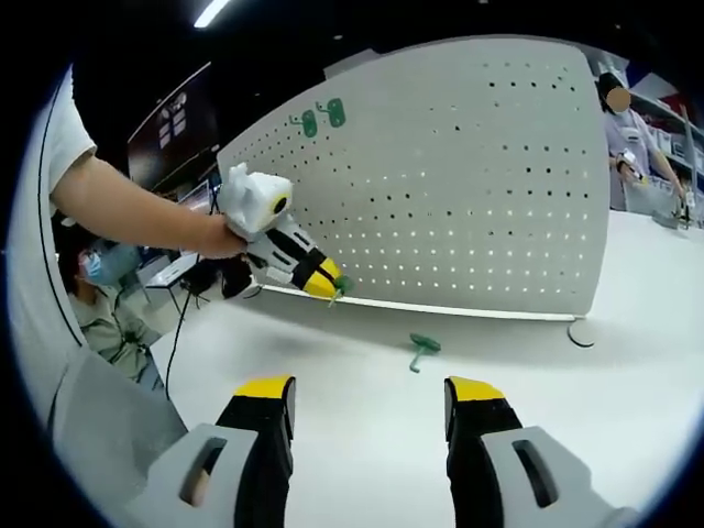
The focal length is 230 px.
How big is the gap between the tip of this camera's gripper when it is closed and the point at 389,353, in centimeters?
17.2

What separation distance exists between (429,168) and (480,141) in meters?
0.072

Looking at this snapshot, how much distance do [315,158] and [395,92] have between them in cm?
15.8

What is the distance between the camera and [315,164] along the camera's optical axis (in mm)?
326

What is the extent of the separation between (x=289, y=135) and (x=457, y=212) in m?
0.285

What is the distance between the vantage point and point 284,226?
291 millimetres

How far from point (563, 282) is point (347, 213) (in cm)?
32.7

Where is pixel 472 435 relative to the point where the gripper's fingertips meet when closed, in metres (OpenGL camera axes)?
(0.023, 0.003, 0.073)

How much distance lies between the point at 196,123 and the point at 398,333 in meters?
0.823

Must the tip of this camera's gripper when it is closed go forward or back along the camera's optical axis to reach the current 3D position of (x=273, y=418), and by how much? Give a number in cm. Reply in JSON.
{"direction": "back", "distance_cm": 6.1}

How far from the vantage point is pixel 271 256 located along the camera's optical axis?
25.9cm

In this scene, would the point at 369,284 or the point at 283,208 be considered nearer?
the point at 283,208

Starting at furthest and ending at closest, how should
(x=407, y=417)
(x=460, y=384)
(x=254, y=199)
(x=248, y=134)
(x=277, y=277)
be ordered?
(x=248, y=134)
(x=277, y=277)
(x=254, y=199)
(x=407, y=417)
(x=460, y=384)

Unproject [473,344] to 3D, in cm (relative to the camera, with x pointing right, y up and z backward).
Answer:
(13.8, -9.5, -26.5)

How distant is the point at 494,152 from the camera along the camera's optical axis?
8.15 inches

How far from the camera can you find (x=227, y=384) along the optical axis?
0.274 meters

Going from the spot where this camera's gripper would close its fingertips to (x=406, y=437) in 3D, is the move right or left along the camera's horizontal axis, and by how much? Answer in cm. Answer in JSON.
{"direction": "right", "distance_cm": 2.7}

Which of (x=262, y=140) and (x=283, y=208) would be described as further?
(x=262, y=140)

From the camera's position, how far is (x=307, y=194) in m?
0.360

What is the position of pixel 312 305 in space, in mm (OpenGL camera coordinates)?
(-103, -68, -446)

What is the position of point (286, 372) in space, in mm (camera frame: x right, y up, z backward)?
(-110, -142, -289)

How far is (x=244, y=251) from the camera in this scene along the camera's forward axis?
264 millimetres

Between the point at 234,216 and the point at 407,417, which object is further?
the point at 234,216

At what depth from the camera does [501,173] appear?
0.705ft

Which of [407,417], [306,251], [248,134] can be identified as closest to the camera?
[407,417]

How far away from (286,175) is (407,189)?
21.6cm

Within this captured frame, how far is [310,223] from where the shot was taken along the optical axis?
0.387 metres
